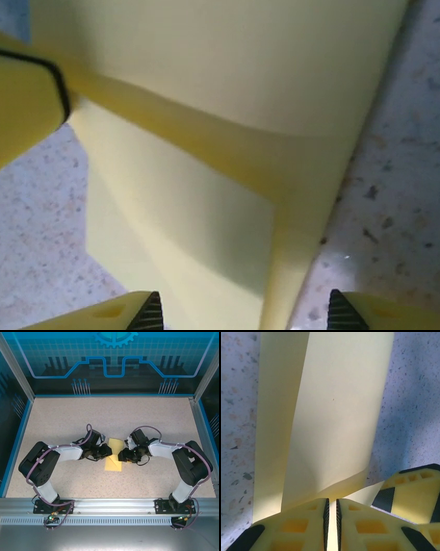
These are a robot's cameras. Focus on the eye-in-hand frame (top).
For the fingers to line up with the paper @ column 238, row 31, the hand should shift 0.002 m left.
Measured from the camera, the paper @ column 238, row 31 is 0.093 m away.
